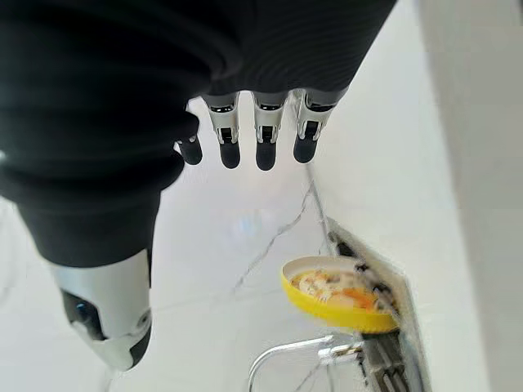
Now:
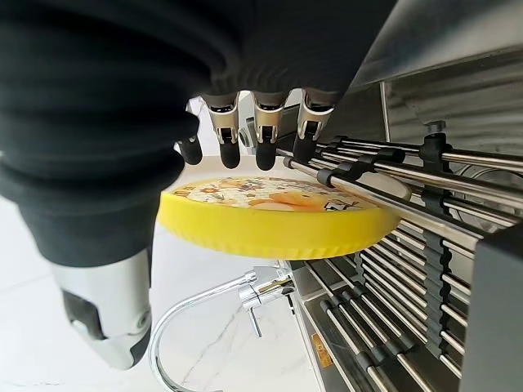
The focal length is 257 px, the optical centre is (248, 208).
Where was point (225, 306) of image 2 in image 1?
[303, 361]
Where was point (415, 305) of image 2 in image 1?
hidden
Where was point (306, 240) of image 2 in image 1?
[347, 311]
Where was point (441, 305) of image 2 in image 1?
hidden
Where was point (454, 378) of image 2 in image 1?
out of view
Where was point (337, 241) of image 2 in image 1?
[361, 314]
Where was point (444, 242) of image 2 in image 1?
hidden
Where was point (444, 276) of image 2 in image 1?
hidden
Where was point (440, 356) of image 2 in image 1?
out of view
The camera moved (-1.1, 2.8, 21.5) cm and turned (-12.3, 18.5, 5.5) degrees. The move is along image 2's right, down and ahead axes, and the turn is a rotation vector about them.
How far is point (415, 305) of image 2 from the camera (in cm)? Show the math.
Same point in image 1: hidden, so can't triangulate
Depth by eye: about 25.6 cm
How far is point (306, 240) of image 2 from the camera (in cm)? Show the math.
Same point in image 1: (347, 311)
Lens distortion: small
Corrected for the turn = (347, 311) rotated by (12.3, -18.5, -5.5) degrees = (262, 241)
Shift in x = 262 - 306 = -44 px
Pixels from centre = 262 - 248 = 14 px
Depth = (focal length * move right - pixels from centre * move ahead) / shift = (257 * (-1.1) - 14 * 21.5) / (-44) = (-282.7 - 301) / (-44) = -583.7 / (-44) = 13.3 cm
